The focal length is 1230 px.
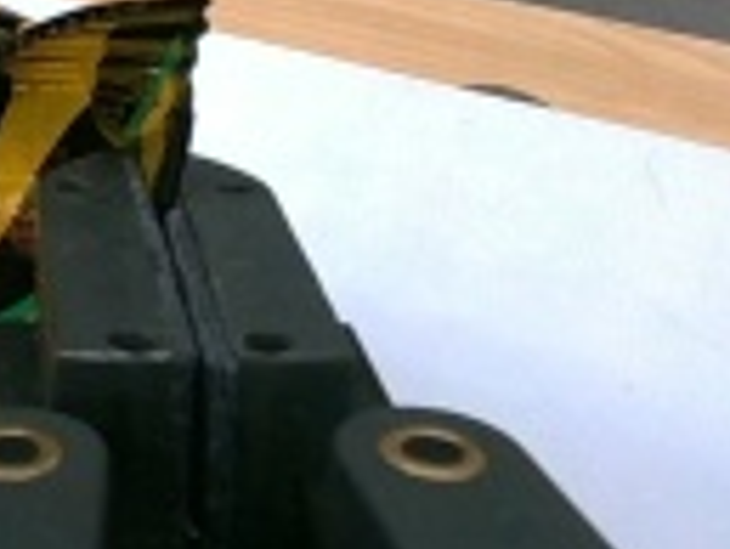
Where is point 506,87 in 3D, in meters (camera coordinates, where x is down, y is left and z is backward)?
(-0.070, -0.050, -0.481)

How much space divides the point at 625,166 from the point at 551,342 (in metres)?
0.086

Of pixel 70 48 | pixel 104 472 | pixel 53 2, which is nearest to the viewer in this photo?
pixel 104 472

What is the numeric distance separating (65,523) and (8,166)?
0.108 metres

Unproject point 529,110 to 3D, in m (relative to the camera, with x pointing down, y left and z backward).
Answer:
(-0.056, -0.053, -0.442)

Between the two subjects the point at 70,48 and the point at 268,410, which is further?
the point at 70,48

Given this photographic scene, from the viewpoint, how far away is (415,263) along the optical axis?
0.383 metres

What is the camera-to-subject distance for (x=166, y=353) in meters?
0.079

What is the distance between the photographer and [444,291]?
37.5cm

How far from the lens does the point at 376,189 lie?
1.330 feet

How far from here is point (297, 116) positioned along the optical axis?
0.430 meters

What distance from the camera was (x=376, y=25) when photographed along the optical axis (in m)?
0.505

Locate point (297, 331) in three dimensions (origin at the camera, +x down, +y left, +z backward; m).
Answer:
(0.004, 0.005, -0.084)

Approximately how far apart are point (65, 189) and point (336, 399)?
0.048 meters

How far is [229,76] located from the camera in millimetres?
445

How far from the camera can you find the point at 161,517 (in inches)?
3.09

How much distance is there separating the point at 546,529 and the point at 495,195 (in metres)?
0.345

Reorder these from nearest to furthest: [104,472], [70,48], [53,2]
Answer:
[104,472]
[70,48]
[53,2]

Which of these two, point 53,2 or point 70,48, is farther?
point 53,2

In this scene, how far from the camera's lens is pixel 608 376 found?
1.174 ft

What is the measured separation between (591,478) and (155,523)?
10.45 inches
